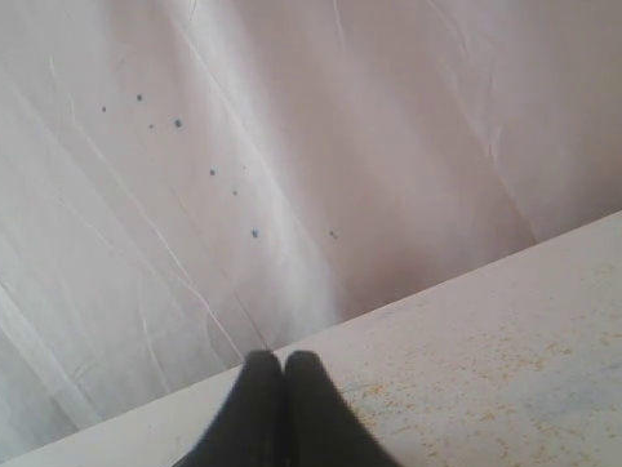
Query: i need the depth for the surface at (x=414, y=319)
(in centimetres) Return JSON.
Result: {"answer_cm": 71.7}
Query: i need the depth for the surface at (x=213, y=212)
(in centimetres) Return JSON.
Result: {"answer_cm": 85.7}
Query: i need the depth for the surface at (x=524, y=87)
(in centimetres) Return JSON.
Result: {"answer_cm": 73.3}
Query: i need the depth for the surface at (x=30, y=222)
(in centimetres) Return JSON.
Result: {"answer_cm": 91.2}
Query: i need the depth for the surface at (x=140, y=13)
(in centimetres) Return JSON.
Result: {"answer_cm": 78.2}
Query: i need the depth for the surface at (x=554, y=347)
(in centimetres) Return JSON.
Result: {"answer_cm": 53.7}
